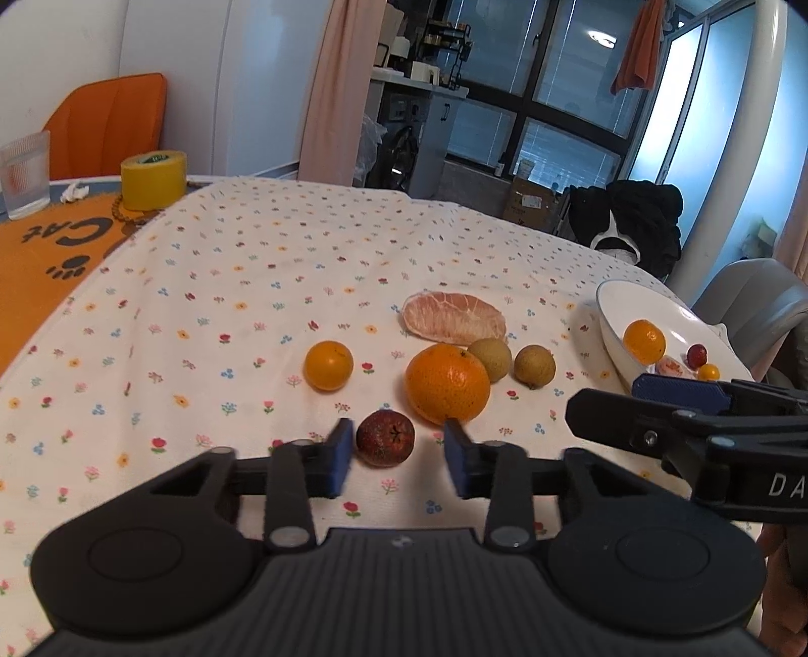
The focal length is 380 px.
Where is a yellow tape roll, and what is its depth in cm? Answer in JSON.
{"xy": [152, 179], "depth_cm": 30.4}
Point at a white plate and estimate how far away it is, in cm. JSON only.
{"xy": [624, 302], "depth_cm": 31.1}
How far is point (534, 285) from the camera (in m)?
0.33
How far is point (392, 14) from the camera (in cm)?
115.3
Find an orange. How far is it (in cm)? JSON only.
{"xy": [447, 382], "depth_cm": 17.7}
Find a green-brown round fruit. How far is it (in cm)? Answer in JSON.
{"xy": [534, 366], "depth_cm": 22.2}
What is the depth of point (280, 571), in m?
0.05
